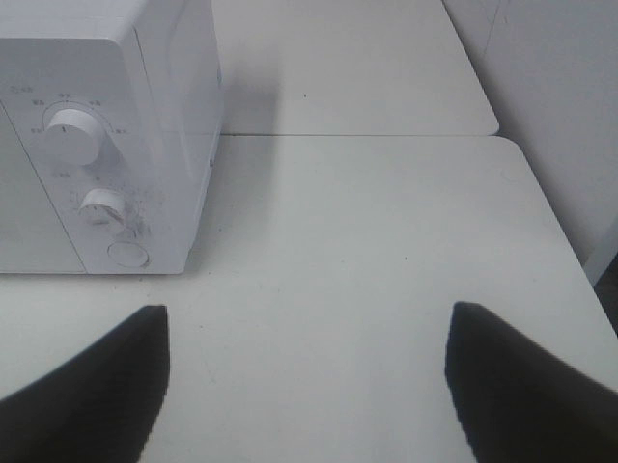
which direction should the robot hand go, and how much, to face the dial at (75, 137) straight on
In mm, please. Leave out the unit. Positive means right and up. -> [-154, 2]
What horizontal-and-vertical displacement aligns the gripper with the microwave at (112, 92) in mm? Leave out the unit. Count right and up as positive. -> [-127, 32]
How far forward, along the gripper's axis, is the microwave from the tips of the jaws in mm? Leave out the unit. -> 234
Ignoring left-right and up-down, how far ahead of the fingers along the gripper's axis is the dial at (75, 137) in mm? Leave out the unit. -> 230
